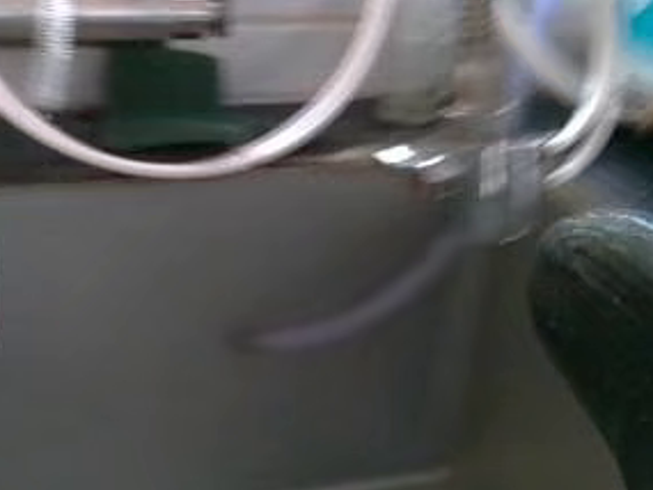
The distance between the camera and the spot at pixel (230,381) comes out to 482 millimetres.
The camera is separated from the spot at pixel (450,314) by 518 millimetres.
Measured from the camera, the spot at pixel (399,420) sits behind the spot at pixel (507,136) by 197 millimetres.
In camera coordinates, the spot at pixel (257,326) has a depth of 473 millimetres.
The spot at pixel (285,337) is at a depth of 483 millimetres.
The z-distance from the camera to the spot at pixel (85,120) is 433 millimetres.
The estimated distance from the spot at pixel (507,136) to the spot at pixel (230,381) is 212 millimetres.
